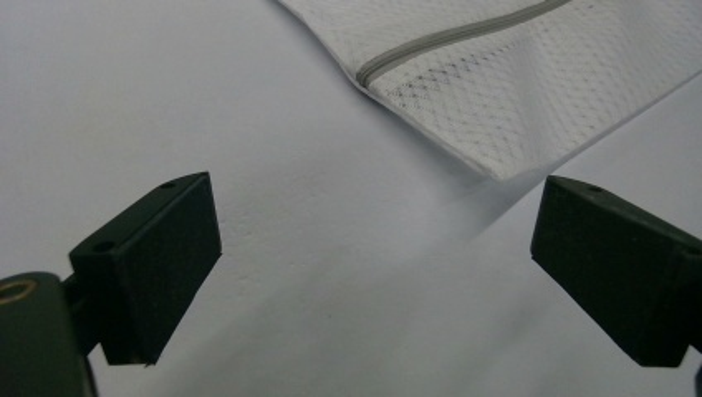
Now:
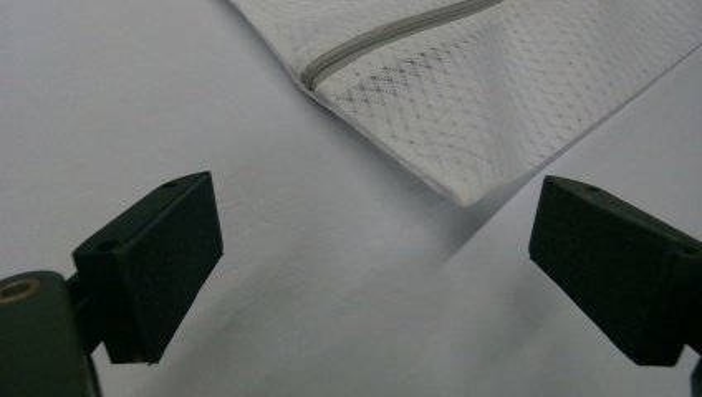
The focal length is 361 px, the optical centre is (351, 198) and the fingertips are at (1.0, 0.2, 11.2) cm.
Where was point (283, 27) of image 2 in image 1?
[340, 34]
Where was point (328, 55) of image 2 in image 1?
[380, 58]
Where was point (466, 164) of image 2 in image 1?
[501, 149]
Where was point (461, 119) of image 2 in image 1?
[496, 114]
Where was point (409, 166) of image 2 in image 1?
[451, 149]
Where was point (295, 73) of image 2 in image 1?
[350, 72]
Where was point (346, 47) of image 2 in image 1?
[396, 51]
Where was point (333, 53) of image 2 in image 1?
[384, 57]
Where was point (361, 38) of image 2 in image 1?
[409, 45]
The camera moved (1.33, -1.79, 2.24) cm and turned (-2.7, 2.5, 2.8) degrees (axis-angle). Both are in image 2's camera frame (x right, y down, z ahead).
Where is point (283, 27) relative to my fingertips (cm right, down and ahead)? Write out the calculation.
Same point in image 1: (340, 34)
Lens distortion: small
Without the rotation = (340, 34) rotated by (2.7, -2.5, -2.8) degrees = (315, 14)
Shift in x = 315 - 283 = 32 px
Pixels from centre = 315 - 351 = -36 px
Depth = (focal length × move right - pixels from centre × move ahead) / shift = (361 × 1.33 - (-36) × 2.24) / 32 = (480.13 - (-80.64)) / 32 = 560.77 / 32 = 17.5 cm
Right of the camera = (x - centre x) × depth / focal length = (283 - 351) × 17.5 / 361 = -3.3 cm
Down from the camera = (y - centre y) × depth / focal length = (27 - 198) × 17.5 / 361 = -8.3 cm
From the fingertips = (right, down, depth) - fingertips = (-3.3, -8.3, 17.5) - (1.0, 0.2, 11.2) = (-4.3, -8.5, 6.3) cm
Between the fingers? no
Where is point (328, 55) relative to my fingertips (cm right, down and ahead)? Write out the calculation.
Same point in image 1: (380, 58)
Lens distortion: small
Without the rotation = (380, 58) rotated by (2.7, -2.5, -2.8) degrees = (357, 37)
Shift in x = 357 - 328 = 29 px
Pixels from centre = 357 - 351 = 6 px
Depth = (focal length × move right - pixels from centre × move ahead) / shift = (361 × 1.33 - 6 × 2.24) / 29 = (480.13 - 13.44) / 29 = 466.69 / 29 = 16.1 cm
Right of the camera = (x - centre x) × depth / focal length = (328 - 351) × 16.1 / 361 = -1.0 cm
Down from the camera = (y - centre y) × depth / focal length = (55 - 198) × 16.1 / 361 = -6.4 cm
From the fingertips = (right, down, depth) - fingertips = (-1.0, -6.4, 16.1) - (1.0, 0.2, 11.2) = (-2.0, -6.6, 4.9) cm
Between the fingers? no
